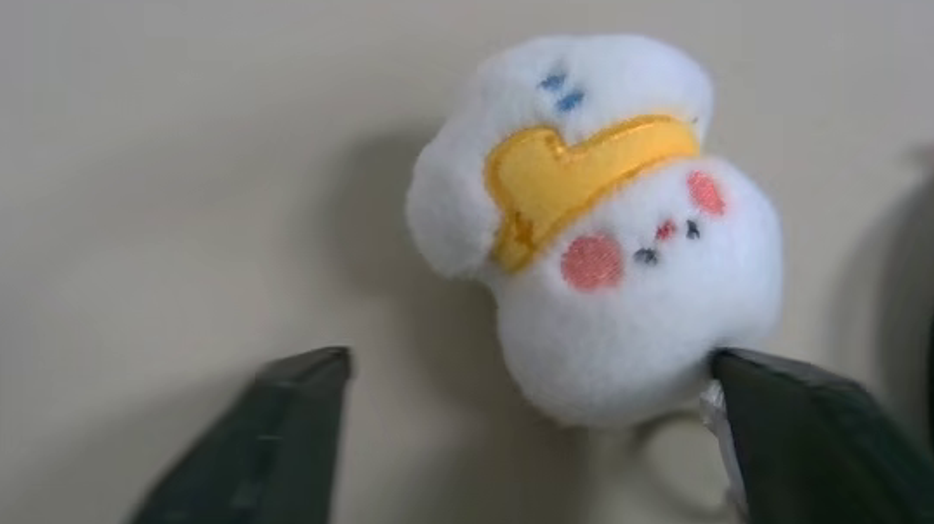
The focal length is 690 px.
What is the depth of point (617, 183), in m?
0.101
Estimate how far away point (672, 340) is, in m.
0.100
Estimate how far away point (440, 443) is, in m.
0.115
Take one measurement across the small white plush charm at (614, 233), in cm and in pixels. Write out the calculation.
Real span ~ 6.0 cm
Edge pixels: (489, 62), (706, 359)
Span in pixels = sqrt((706 - 489)**2 + (359 - 62)**2) = 368 px
